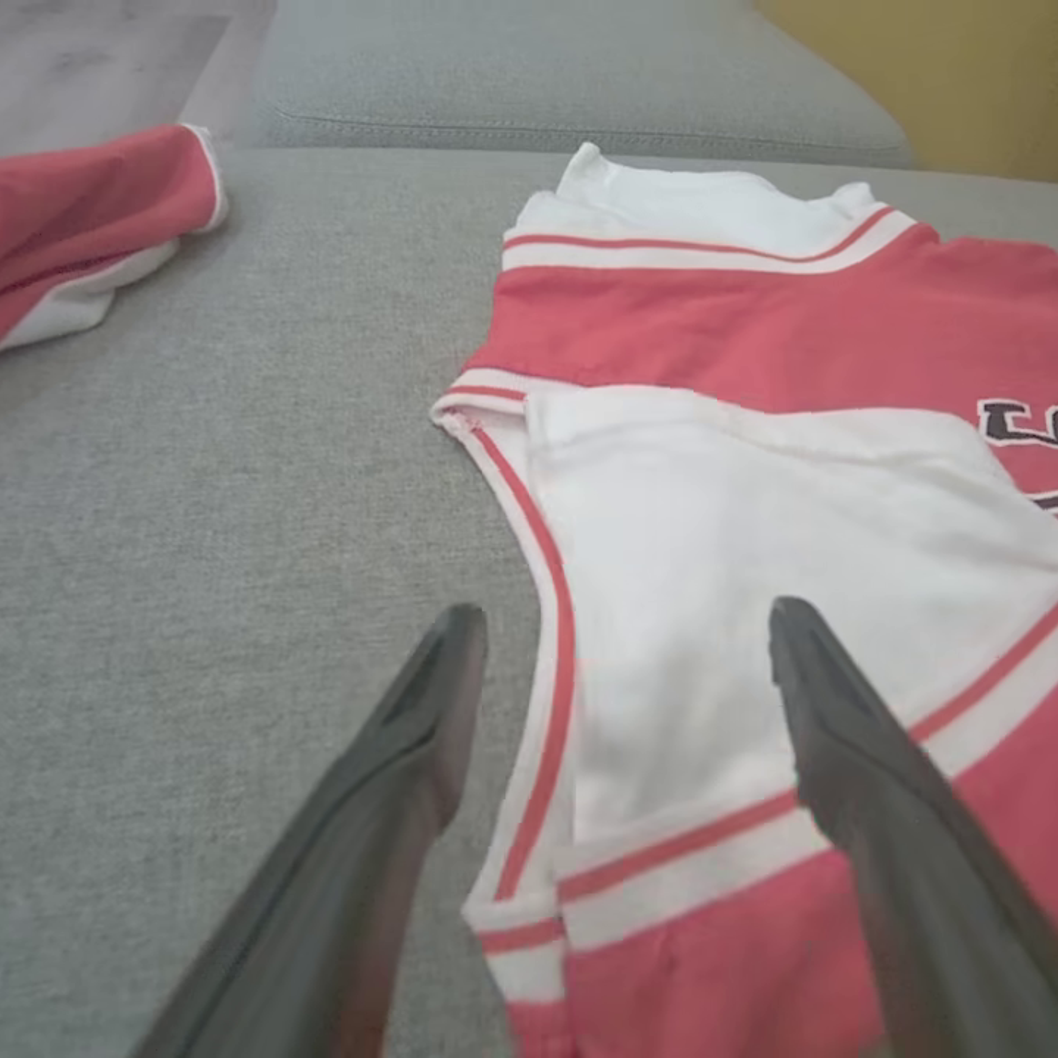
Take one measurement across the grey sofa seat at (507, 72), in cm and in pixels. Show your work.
Physical span: about 50.9 cm
Edge pixels: (260, 65), (854, 84)
Span in the image = sqrt((854 - 260)^2 + (84 - 65)^2) = 594 px
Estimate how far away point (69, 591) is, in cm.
15.0
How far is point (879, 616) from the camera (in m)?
0.164
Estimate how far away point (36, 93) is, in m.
1.322
